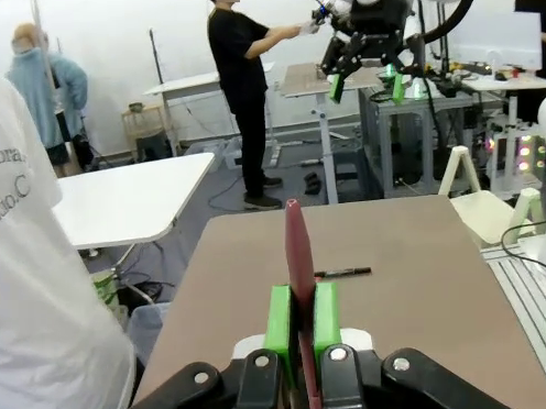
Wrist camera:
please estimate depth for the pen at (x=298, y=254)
0.14m, roughly.

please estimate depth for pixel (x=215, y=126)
4.38m, roughly.

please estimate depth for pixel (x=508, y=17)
2.00m, roughly.

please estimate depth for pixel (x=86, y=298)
0.63m, roughly.

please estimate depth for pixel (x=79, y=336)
0.58m, roughly.

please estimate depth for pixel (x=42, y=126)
2.30m, roughly.

